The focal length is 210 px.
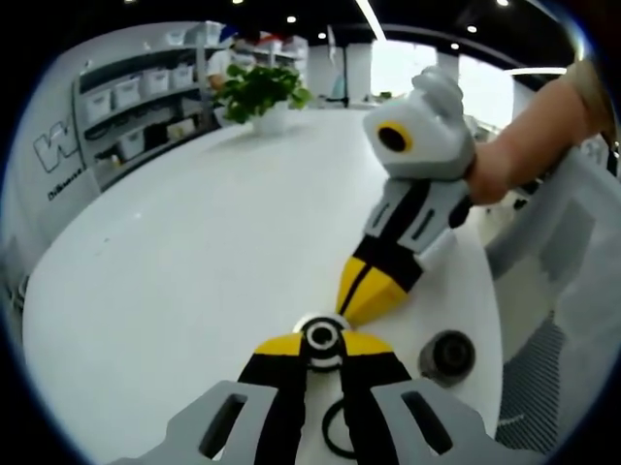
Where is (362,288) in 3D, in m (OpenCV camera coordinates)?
(0.030, 0.034, 0.134)

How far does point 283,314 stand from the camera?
156 millimetres

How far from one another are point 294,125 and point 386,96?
12.503ft

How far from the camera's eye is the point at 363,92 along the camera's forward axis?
3.727 m

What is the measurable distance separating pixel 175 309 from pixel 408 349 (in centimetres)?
20.6

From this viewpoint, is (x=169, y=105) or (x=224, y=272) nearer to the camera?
(x=224, y=272)

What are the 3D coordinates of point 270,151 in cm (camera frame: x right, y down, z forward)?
(-12.5, -22.6, 49.8)

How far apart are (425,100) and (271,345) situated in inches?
6.72

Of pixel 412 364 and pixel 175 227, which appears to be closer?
pixel 412 364

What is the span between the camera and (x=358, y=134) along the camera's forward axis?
2.086 ft

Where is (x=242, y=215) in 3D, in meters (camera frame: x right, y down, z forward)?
(-0.103, -0.030, 0.267)

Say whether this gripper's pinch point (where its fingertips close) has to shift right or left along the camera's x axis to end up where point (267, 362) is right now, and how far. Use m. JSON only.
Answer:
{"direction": "left", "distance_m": 0.025}

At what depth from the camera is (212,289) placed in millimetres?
174

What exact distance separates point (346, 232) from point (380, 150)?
10.9 centimetres

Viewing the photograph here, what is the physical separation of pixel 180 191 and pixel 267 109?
43.4 cm

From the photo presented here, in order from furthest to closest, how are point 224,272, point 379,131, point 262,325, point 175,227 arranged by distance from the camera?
point 175,227
point 224,272
point 262,325
point 379,131

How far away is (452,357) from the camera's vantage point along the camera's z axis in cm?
9.7

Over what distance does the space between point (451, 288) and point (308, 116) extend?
119.1 centimetres

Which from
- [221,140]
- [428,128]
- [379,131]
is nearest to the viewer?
[428,128]

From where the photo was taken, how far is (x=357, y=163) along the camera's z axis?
405mm

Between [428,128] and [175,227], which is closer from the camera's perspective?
[428,128]

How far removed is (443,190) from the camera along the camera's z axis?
0.124 meters

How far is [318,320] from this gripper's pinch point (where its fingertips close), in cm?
1.7

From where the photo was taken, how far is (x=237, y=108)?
0.579 meters

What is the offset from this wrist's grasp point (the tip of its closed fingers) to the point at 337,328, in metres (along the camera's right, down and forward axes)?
(0.009, 0.002, 0.011)

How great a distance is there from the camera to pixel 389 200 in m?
0.165

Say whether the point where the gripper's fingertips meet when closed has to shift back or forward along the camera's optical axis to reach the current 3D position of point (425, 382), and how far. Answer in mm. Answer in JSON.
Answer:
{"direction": "back", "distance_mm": 64}
